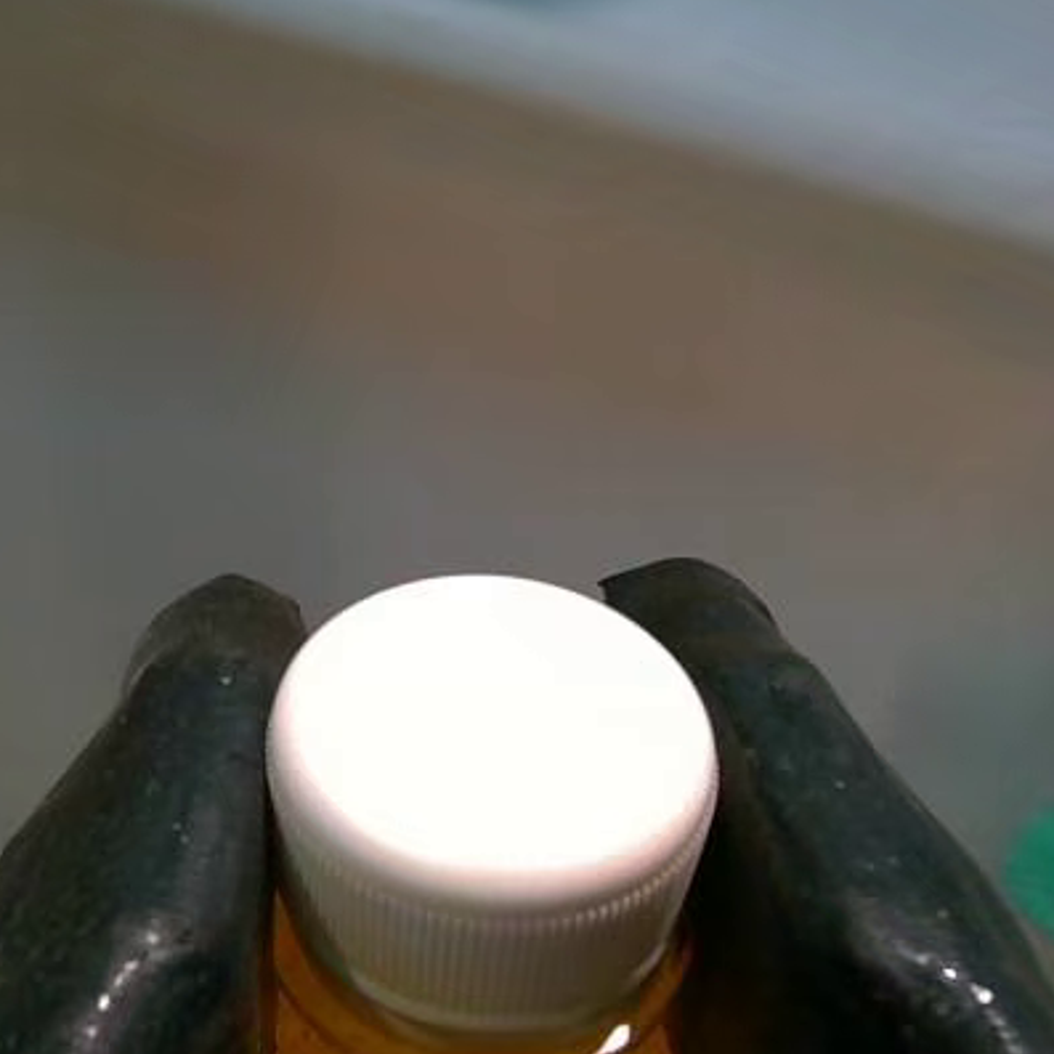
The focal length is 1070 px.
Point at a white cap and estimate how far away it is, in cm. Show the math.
Pixel: (495, 750)
Edges: (492, 577), (492, 1031)
Apparent size = 1031 - 577 = 454 px
Physical size ≈ 2.9 cm
Distance = focal length × physical size / apparent size = 1070 × 2.9 / 454 = 6.8 cm
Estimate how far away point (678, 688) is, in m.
0.067
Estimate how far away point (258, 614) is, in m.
0.078
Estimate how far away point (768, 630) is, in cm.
8.0
